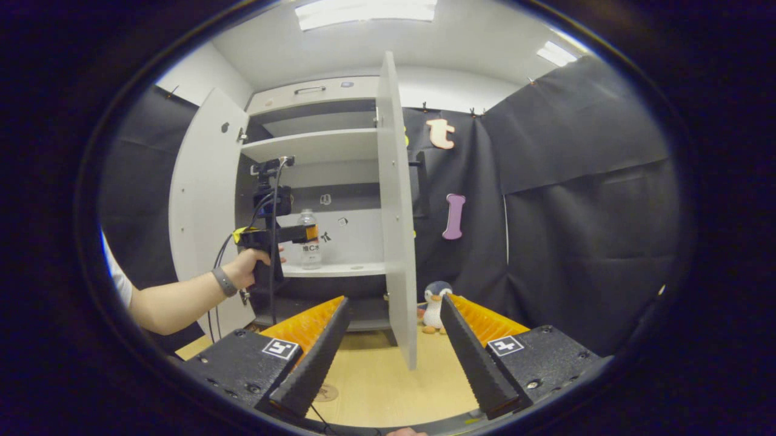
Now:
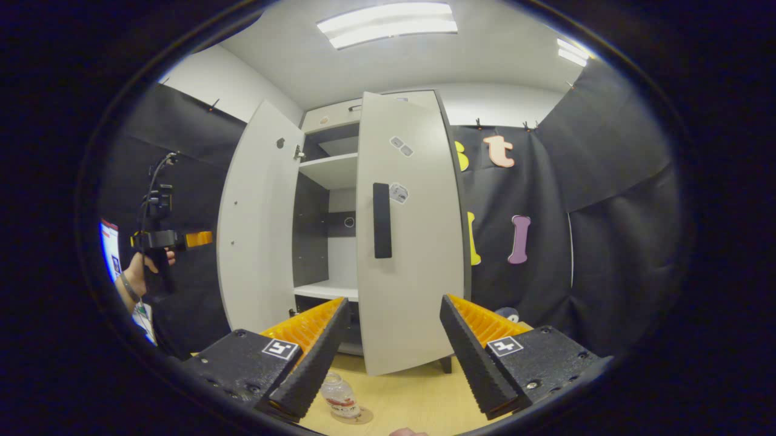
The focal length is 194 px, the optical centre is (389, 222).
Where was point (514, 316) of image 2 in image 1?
[447, 290]
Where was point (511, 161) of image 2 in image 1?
[451, 143]
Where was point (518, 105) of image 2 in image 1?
[469, 92]
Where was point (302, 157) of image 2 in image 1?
[244, 139]
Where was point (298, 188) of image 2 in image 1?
[239, 169]
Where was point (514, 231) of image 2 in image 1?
[449, 208]
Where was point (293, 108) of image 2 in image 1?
[244, 89]
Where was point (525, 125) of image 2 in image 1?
[471, 111]
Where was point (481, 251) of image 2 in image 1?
[417, 226]
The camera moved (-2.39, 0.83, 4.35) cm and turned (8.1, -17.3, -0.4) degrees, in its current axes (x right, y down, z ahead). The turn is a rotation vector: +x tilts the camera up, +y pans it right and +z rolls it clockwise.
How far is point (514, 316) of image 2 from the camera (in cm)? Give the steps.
Match in image 1: (447, 290)
Lens distortion: too large to triangulate
Estimated depth ≈ 47.1 cm
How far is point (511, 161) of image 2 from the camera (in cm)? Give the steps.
Match in image 1: (451, 143)
Lens distortion: too large to triangulate
Estimated depth ≈ 97.0 cm
